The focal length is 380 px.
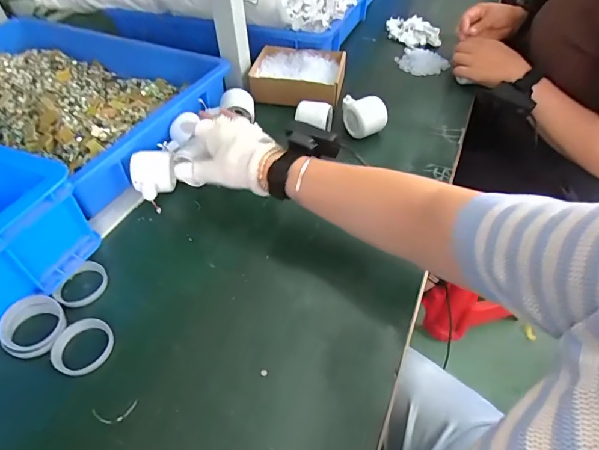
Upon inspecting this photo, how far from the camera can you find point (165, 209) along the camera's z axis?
0.560 metres

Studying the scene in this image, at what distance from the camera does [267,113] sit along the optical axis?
2.375 ft

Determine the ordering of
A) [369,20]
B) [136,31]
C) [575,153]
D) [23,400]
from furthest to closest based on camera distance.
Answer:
[369,20]
[136,31]
[575,153]
[23,400]

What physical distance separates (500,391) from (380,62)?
67.7 centimetres

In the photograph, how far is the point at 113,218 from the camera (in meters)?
0.536

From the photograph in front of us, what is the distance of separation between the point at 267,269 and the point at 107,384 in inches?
8.09

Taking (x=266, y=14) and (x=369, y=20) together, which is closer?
(x=266, y=14)

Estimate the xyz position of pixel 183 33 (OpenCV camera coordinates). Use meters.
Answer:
(-0.265, -0.438, 0.876)

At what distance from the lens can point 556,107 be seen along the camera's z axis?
640 millimetres

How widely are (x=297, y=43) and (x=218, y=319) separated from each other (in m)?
0.586

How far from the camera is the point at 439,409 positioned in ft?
1.604

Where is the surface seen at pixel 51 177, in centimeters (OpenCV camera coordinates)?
(-27.6, -5.3, 42.7)

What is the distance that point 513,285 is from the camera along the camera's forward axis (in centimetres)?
28.1

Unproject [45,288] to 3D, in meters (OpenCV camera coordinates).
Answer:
(-0.296, 0.074, 0.446)

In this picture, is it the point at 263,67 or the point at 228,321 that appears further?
the point at 263,67

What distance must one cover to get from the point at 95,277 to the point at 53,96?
41.8 cm

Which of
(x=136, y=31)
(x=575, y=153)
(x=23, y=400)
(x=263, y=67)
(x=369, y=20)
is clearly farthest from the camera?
(x=369, y=20)

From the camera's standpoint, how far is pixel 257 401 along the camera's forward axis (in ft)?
1.214

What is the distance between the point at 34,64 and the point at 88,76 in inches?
3.70

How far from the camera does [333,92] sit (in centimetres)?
68.6

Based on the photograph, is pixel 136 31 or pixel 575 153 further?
pixel 136 31

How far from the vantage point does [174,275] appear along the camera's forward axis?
0.477m

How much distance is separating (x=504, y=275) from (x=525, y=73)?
22.46 inches
